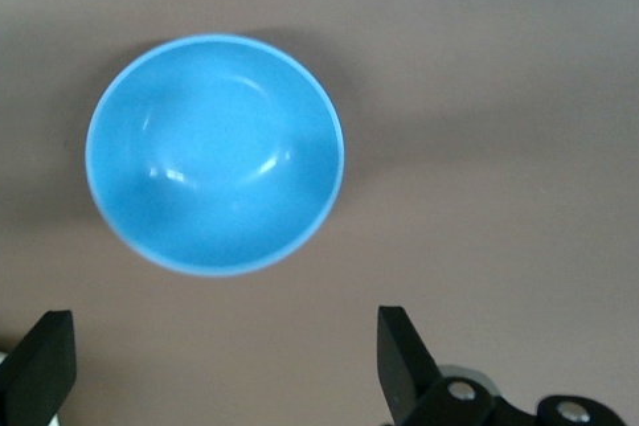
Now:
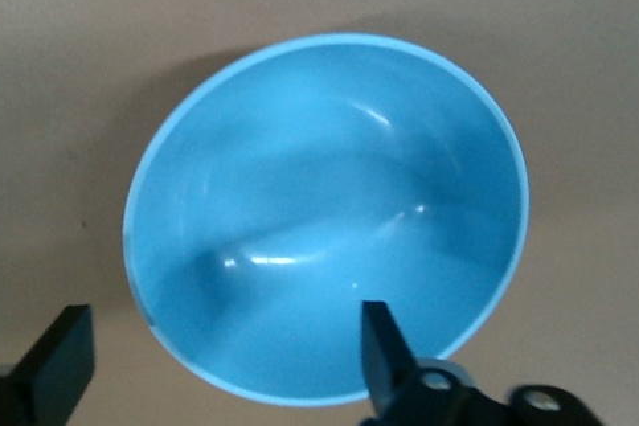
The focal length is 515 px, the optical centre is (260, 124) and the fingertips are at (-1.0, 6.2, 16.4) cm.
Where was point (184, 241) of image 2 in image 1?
[129, 161]
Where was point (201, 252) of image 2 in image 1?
[141, 169]
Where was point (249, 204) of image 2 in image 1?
[175, 141]
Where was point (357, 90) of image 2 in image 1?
[251, 75]
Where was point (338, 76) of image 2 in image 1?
[237, 63]
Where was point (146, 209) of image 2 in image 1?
[102, 135]
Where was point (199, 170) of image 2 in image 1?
[140, 113]
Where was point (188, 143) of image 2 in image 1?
[133, 93]
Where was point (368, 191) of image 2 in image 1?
[255, 143]
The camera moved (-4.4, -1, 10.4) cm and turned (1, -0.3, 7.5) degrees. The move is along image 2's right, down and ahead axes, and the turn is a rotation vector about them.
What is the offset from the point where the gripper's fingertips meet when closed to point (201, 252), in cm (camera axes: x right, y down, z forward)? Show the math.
Match in image 1: (141, 169)
Lens distortion: small
Without the rotation = (141, 169) rotated by (-1, 0.3, -7.5) degrees = (151, 193)
Disparity in y = 193 - 252 = -59 px
Pixels from centre = 193 - 124 = 69 px
Depth = (focal length * move down - pixels from centre * move ahead) / disparity = (515 * (-1) - 69 * 10.4) / (-59) = (-515 - 717.6) / (-59) = -1232.6 / (-59) = 20.9 cm
Right of the camera = (x - centre x) * depth / focal length = (201 - 260) * 20.9 / 515 = -2.4 cm
Down from the camera = (y - centre y) * depth / focal length = (252 - 124) * 20.9 / 515 = 5.2 cm
Offset = (right, down, depth) - fingertips = (-2.4, 5.2, 20.9) - (-1.0, 6.2, 16.4) = (-1.4, -1.0, 4.5) cm
Would the fingertips close on that exact spot? no
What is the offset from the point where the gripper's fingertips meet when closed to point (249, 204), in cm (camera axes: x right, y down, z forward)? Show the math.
Match in image 1: (175, 141)
Lens distortion: small
Without the rotation = (175, 141) rotated by (-1, 0.3, -7.5) degrees = (181, 161)
Disparity in x = 181 - 249 = -68 px
Pixels from centre = 181 - 260 = -79 px
Depth = (focal length * move right - pixels from centre * move ahead) / disparity = (515 * (-4.4) - (-79) * 10.4) / (-68) = (-2266 - (-821.6)) / (-68) = -1444.4 / (-68) = 21.2 cm
Right of the camera = (x - centre x) * depth / focal length = (249 - 260) * 21.2 / 515 = -0.5 cm
Down from the camera = (y - centre y) * depth / focal length = (204 - 124) * 21.2 / 515 = 3.3 cm
Offset = (right, down, depth) - fingertips = (-0.5, 3.3, 21.2) - (-1.0, 6.2, 16.4) = (0.5, -2.9, 4.8) cm
Would the fingertips close on that exact spot? no
